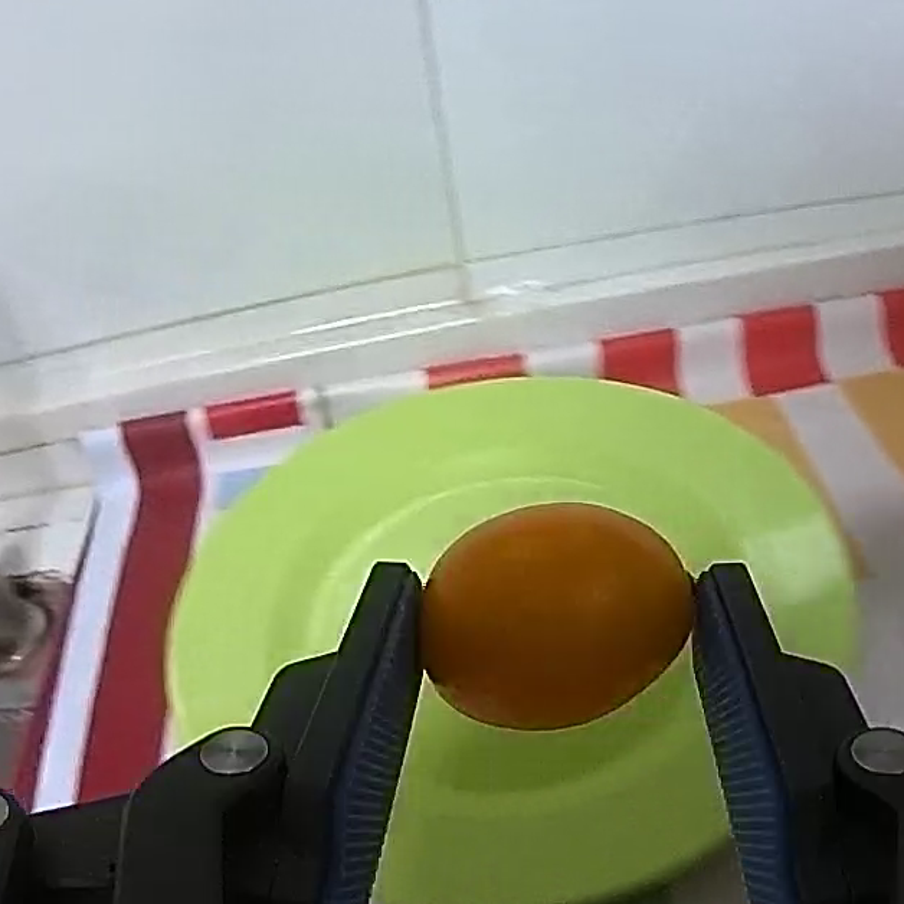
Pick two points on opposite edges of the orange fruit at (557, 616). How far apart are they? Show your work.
True size ≈ 3.2 cm
Edges: (557, 503), (557, 730)
Size in the image = 730 - 503 = 227 px
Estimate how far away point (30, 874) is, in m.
0.06
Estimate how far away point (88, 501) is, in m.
0.35
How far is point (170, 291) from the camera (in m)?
0.34
